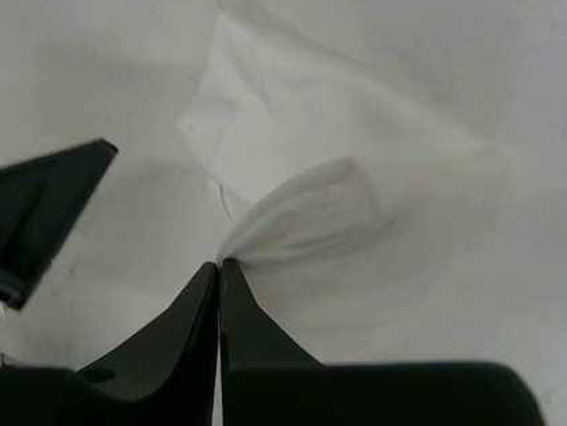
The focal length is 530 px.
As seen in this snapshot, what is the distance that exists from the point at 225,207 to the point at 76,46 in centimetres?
18.8

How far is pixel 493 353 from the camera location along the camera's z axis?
0.277 meters

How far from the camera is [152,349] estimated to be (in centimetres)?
8.6

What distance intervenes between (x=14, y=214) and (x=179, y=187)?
0.132 meters

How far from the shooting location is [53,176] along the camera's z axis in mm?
262

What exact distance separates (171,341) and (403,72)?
0.735 feet

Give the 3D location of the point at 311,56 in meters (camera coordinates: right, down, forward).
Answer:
(0.016, -0.088, 0.301)

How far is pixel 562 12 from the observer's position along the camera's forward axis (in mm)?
237

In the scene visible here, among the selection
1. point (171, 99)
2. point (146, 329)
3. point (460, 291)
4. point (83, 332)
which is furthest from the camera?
point (83, 332)

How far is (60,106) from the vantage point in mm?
429

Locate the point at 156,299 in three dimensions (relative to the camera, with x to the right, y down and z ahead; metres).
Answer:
(-0.097, 0.066, 0.402)

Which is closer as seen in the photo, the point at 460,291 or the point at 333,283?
the point at 460,291

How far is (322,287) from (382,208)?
0.060 m

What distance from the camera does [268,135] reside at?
1.061 feet

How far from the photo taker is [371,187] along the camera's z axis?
29.1 cm

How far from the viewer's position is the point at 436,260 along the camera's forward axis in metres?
0.284

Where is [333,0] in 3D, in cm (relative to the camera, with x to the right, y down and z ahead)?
(2.7, -11.5, 28.9)

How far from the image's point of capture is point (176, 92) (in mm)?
358

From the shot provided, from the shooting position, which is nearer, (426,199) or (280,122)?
(426,199)

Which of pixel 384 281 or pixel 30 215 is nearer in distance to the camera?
pixel 30 215

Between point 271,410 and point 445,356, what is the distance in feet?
0.915

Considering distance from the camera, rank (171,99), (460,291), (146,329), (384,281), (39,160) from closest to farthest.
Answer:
(146,329) → (39,160) → (460,291) → (384,281) → (171,99)

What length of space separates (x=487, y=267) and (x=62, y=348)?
1.261 feet
